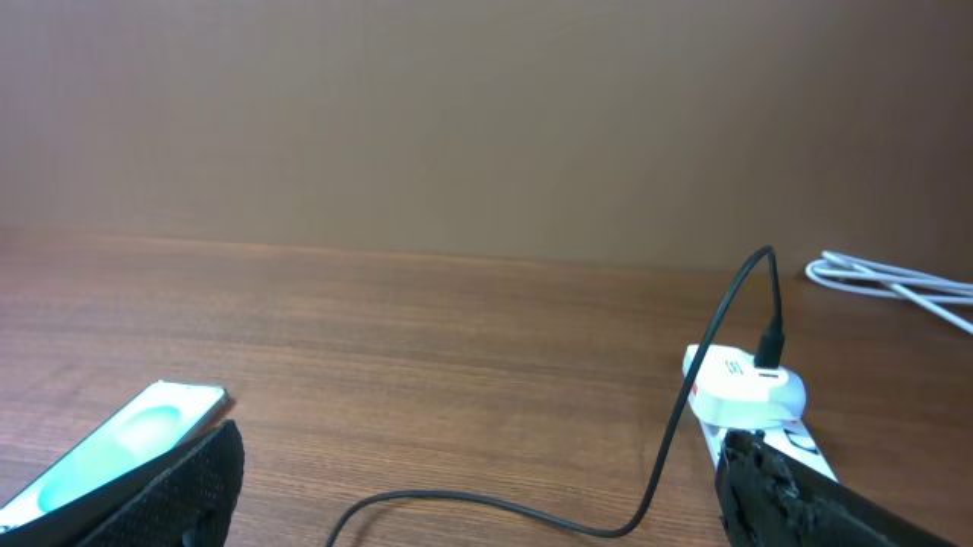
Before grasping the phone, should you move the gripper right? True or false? False.
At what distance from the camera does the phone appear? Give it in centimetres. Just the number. 36.2
